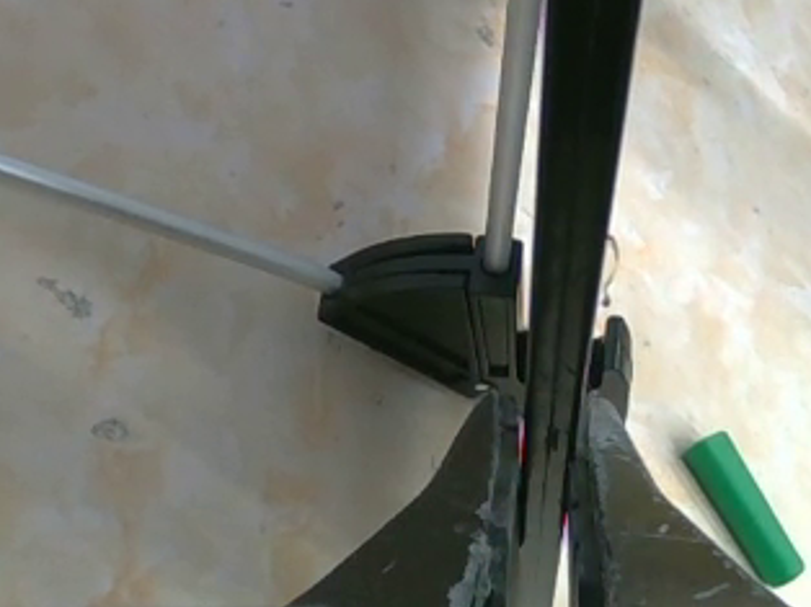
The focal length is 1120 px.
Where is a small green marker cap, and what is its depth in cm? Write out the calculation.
Location: (714, 461)
Edges: (701, 440), (785, 582)
Size in the image = √((785 - 701)² + (582 - 440)²) = 165 px
Real size ≈ 4.1 cm
Depth = focal length × real size / size in the image = 1120 × 4.1 / 165 = 27.8 cm
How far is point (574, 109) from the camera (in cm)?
8.2
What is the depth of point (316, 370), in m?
0.223
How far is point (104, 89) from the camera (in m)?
0.220
